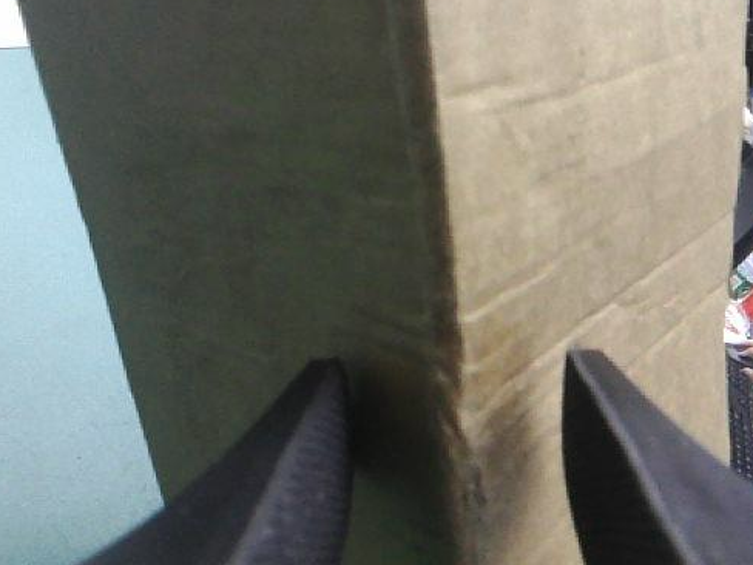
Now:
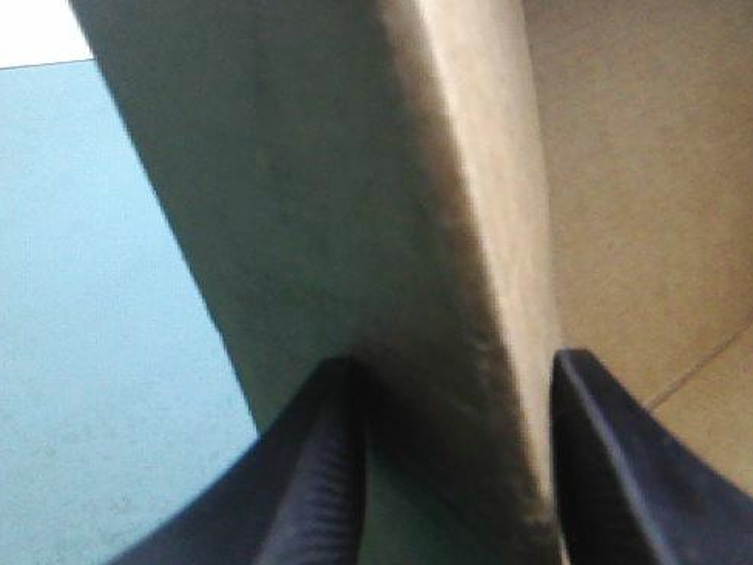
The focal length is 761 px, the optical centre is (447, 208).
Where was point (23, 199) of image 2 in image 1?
out of view
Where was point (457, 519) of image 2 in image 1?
moved
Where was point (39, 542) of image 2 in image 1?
out of view
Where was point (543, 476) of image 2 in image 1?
moved
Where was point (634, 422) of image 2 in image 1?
on the gripper
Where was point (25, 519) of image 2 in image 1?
out of view
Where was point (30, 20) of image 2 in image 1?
out of view
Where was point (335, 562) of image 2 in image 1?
on the gripper
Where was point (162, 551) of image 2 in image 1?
on the gripper
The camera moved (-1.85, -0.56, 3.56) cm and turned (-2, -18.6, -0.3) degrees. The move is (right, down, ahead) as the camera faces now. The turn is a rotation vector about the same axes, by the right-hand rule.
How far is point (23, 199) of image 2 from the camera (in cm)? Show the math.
Same point in image 1: out of view, so can't triangulate
Depth ~ 46.7 cm
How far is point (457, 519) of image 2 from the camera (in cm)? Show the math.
Same point in image 1: it moved, so can't triangulate
Depth ~ 11.0 cm
